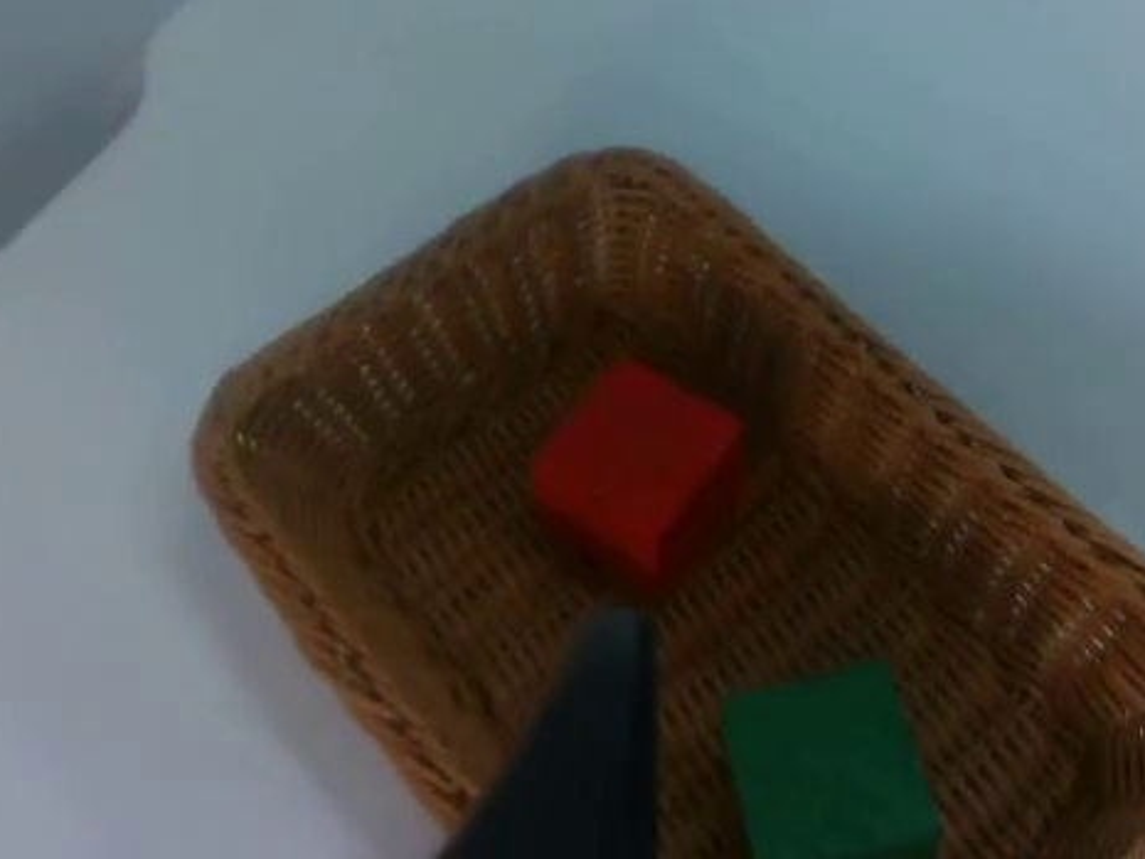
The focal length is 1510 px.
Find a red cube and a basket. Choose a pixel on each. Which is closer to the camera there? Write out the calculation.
Red cube: pixel (638, 471), depth ≈ 46.2 cm
Basket: pixel (321, 493), depth ≈ 50.9 cm
Depths: 46.2 < 50.9
Answer: red cube
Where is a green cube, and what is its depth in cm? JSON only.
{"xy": [823, 761], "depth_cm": 40.6}
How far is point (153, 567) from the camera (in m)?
0.529
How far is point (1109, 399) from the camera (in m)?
0.531
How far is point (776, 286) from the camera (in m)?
0.496
